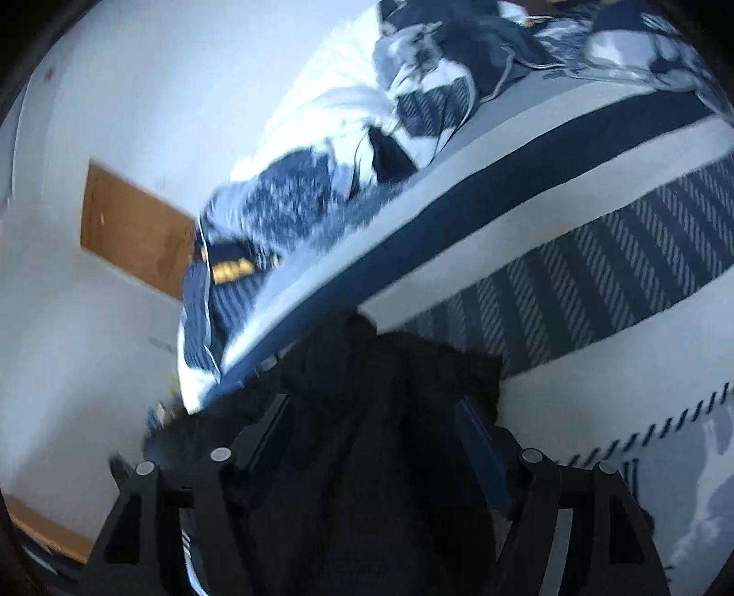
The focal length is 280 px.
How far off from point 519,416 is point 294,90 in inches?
35.18

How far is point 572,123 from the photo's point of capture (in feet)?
0.69

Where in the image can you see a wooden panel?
(133, 229)

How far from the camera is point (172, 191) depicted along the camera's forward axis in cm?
145.6

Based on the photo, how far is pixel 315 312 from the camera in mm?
467

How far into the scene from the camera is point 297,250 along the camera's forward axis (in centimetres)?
71.3

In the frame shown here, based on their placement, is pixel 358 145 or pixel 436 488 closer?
pixel 436 488

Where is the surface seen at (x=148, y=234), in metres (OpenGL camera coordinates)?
(-1.797, 0.721, -1.659)

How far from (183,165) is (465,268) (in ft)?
6.48

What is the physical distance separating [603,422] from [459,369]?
0.11 metres

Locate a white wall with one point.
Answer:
[115,115]

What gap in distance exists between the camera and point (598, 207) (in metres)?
0.17

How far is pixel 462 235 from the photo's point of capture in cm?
28.5

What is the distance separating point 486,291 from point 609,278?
0.11m

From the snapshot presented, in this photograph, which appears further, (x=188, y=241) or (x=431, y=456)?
(x=188, y=241)

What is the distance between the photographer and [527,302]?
19.9 centimetres

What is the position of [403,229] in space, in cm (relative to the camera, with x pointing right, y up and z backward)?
(4.4, 13.1, -37.6)

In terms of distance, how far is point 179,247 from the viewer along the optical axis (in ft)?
6.00

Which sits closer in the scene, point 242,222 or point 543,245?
point 543,245
